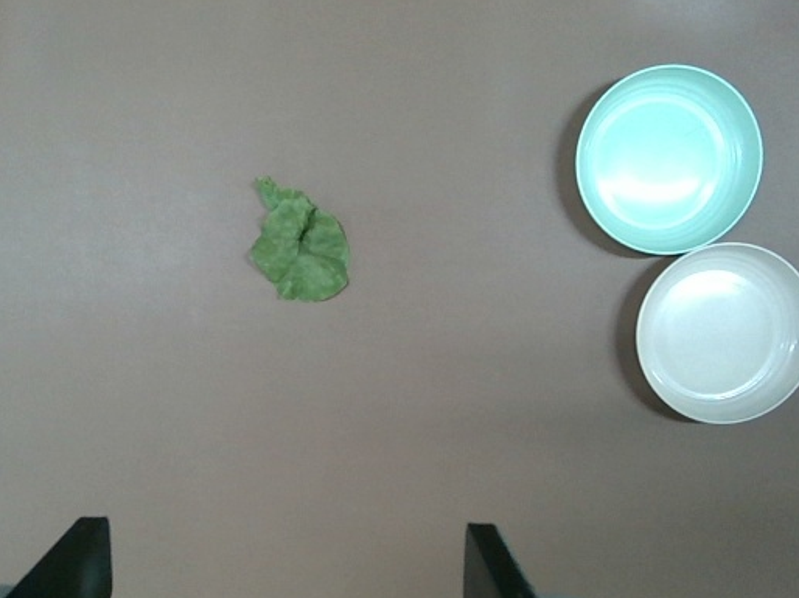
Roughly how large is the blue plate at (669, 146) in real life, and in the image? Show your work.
Actual span ≈ 19.9 cm
Edges: (669, 66), (669, 253)
Span in pixels = 253 − 66 = 187 px
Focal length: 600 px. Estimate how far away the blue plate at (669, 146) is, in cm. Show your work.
Distance from the camera = focal length × actual span ÷ span in pixels = 600 × 19.9 ÷ 187 = 63.9 cm
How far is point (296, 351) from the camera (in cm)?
67.6
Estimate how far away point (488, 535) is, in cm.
14.3
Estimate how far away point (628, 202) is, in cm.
65.4
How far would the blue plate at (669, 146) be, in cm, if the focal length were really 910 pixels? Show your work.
Distance from the camera = focal length × actual span ÷ span in pixels = 910 × 19.9 ÷ 187 = 96.8 cm
